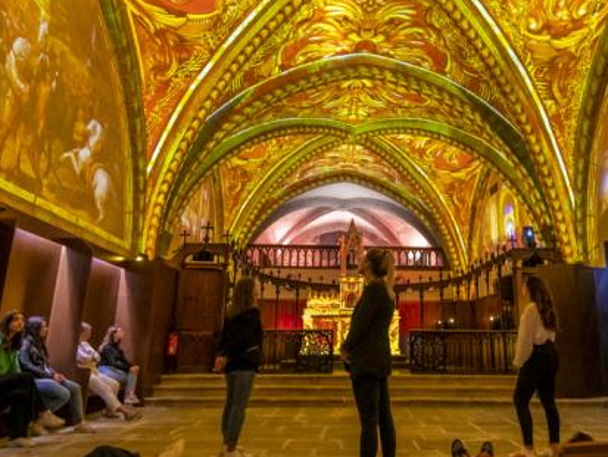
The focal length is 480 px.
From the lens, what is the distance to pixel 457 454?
2.90 metres

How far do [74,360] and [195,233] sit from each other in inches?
268

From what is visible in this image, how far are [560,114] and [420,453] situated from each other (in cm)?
714

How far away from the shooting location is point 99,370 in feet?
22.3

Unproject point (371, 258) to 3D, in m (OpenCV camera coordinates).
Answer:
(0.45, 0.19, 2.94)

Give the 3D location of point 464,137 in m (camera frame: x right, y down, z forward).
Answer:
(4.16, -2.31, 11.63)

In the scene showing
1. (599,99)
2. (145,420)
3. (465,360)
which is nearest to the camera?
(145,420)

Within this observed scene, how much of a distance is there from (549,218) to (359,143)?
7.05 metres

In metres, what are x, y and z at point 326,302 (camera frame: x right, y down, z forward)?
(0.69, 1.96, 12.52)

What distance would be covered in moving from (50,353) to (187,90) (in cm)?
479

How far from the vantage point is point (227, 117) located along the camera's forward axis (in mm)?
10561

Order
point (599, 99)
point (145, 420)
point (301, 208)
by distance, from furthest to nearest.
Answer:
point (301, 208) > point (599, 99) > point (145, 420)

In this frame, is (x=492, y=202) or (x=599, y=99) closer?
(x=599, y=99)

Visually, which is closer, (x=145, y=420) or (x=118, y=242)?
(x=145, y=420)

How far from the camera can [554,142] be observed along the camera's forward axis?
27.6 ft

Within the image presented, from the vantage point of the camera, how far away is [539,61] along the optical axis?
8094 mm

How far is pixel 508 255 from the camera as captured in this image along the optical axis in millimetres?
9312

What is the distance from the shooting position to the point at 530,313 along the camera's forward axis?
347 cm

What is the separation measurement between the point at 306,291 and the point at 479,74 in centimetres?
1129

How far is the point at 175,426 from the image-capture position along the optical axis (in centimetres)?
555

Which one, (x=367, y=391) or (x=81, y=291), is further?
(x=81, y=291)

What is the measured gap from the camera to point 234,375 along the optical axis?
152 inches

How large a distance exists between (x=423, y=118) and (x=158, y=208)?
710 centimetres
